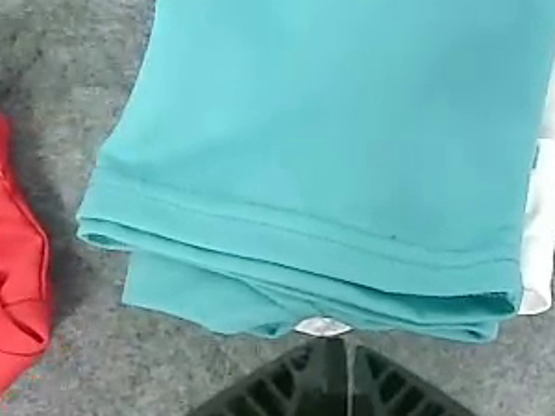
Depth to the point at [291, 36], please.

I'd say 28.6 cm.

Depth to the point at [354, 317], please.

I'd say 26.5 cm.

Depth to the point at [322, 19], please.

I'd say 28.6 cm.

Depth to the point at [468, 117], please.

I'd say 27.7 cm.

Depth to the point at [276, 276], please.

I'd say 26.2 cm.

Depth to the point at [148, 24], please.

I'd say 32.7 cm.

